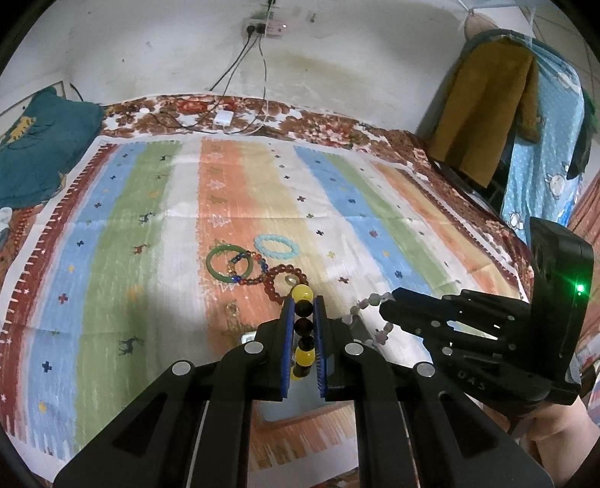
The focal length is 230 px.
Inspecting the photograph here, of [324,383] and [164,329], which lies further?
[164,329]

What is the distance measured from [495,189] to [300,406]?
1.355m

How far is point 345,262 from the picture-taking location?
418mm

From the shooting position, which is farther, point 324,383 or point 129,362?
point 129,362

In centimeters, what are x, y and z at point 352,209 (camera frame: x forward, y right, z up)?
(56.4, 13.0, 8.5)

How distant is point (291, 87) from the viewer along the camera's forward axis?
92.7 centimetres

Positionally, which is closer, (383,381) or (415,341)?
(383,381)

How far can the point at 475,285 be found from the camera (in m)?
0.485

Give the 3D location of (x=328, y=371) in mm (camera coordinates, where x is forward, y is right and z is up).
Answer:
(64, 9, -40)

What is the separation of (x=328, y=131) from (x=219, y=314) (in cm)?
93.3

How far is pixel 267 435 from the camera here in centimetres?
18.0

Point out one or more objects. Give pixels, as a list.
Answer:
- beads (369, 301)
- yellow-and-black bead bracelet (303, 327)

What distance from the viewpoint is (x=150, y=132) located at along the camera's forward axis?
0.615 metres

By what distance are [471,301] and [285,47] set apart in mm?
1127

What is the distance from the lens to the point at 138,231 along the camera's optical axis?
13.07 inches

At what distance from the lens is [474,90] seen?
79.5cm

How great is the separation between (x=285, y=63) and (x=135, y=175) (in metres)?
0.822

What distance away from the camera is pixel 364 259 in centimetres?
43.9
